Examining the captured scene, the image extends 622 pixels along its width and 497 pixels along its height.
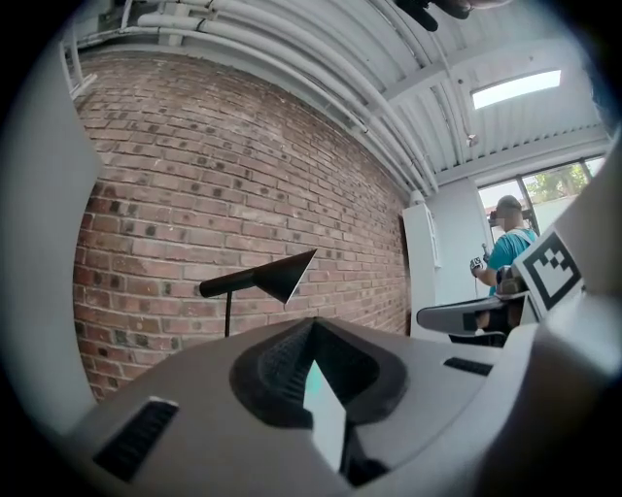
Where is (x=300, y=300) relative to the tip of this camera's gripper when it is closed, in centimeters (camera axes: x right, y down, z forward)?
(-5.8, 17.4, 50.2)

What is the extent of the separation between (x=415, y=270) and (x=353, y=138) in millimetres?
1440

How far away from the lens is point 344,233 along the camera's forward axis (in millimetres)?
860

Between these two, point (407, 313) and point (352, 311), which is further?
point (407, 313)

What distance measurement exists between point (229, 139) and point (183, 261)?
535mm

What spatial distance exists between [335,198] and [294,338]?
34.39 inches

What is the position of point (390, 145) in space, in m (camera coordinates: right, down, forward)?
(0.816, -1.082, 1.245)

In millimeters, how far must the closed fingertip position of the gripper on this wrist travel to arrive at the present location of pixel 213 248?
474

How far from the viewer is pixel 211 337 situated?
0.380 m

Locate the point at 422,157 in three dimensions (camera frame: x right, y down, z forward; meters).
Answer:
(1.284, -1.059, 1.316)

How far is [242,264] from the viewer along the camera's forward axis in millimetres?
491

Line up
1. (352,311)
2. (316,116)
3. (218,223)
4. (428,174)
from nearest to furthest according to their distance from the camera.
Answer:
(218,223) < (352,311) < (316,116) < (428,174)

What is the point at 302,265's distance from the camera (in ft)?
0.954

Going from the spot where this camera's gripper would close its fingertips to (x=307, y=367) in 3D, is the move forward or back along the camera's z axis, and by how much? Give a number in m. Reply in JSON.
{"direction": "back", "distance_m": 0.020}

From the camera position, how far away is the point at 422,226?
128.9cm

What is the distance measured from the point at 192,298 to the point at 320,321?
1.576 feet

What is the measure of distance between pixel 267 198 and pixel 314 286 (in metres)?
0.445

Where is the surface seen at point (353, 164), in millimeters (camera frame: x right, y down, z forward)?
(334, -683, 1079)

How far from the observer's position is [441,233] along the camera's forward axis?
6.362 feet

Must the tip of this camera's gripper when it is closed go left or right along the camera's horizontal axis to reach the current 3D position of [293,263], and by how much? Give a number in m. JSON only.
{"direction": "left", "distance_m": 0.045}

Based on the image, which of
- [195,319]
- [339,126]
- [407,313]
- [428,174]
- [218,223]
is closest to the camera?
[195,319]

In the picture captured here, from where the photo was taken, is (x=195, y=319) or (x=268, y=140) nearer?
(x=195, y=319)

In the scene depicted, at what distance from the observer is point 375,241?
108.5 centimetres

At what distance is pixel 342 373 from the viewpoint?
7.2cm

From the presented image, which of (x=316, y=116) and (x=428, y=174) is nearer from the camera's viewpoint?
(x=316, y=116)

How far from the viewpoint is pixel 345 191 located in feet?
3.072

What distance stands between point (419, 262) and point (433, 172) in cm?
201.9
